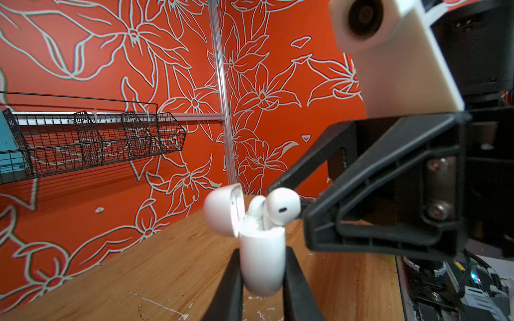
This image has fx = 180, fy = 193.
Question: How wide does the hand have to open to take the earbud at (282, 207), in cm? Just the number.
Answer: 1.8

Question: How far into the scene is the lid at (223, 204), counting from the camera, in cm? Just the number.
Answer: 7.9

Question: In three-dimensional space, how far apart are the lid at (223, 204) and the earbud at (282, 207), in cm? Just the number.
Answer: 2.6

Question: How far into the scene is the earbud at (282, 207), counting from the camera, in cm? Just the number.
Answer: 8.1

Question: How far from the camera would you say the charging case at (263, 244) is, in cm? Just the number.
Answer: 7.2

